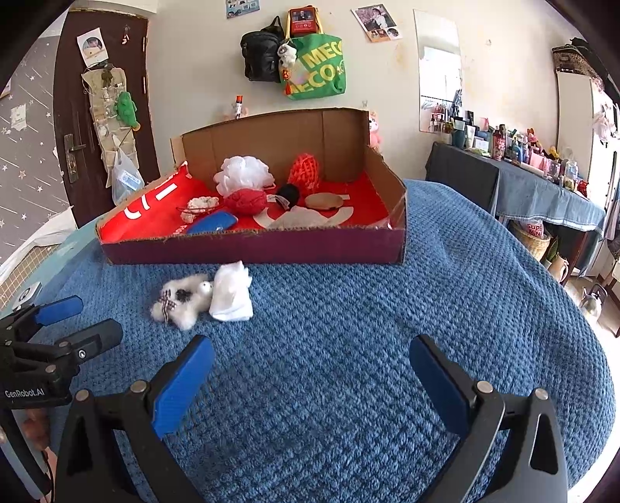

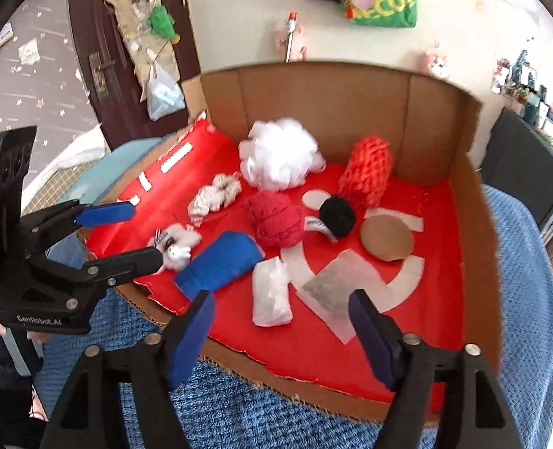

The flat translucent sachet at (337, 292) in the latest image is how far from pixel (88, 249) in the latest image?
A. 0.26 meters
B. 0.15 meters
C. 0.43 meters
A
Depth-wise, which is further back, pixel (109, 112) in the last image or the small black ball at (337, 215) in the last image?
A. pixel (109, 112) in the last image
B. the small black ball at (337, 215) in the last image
A
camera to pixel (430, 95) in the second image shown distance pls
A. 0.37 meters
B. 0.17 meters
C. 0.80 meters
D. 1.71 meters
B
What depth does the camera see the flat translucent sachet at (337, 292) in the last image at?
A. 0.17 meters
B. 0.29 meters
A
